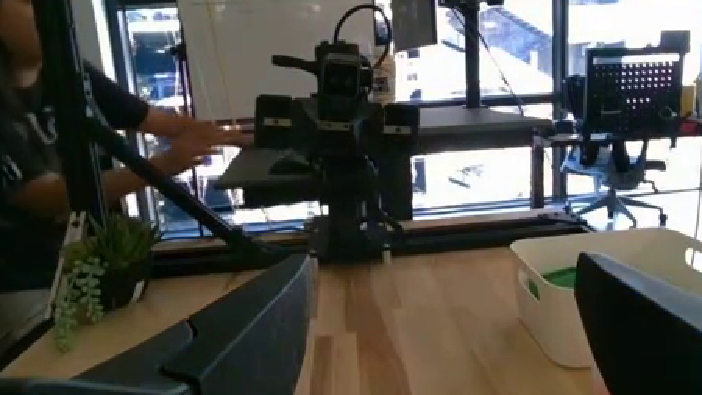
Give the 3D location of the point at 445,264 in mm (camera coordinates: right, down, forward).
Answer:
(140, 98, 731)

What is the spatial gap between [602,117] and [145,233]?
270.4cm

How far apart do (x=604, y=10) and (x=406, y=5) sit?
8.847 feet

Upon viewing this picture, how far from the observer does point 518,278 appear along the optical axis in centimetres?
52.4

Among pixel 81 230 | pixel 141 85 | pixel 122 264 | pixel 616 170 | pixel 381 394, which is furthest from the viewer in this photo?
pixel 141 85

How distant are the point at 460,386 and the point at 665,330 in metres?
0.403

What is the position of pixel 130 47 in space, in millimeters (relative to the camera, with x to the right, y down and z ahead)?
(-1449, -992, 3444)

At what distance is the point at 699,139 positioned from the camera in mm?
3235

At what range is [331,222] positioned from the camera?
2.563 feet

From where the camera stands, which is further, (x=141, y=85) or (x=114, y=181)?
(x=141, y=85)

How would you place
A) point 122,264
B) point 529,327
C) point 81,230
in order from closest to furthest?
point 529,327
point 122,264
point 81,230

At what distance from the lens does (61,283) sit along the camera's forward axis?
65.4cm

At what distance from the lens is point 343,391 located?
0.456 metres

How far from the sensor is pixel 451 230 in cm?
83.8

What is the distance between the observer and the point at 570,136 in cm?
274.8

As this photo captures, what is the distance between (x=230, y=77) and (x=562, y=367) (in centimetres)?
318.7

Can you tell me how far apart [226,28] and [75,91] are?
2.771 metres

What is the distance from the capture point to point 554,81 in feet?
11.168

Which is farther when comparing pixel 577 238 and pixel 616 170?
pixel 616 170

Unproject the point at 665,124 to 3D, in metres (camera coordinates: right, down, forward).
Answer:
(1.841, -0.429, 2.762)

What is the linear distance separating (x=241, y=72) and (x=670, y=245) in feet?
10.202

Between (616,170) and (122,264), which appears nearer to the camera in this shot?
(122,264)

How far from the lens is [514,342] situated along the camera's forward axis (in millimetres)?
505
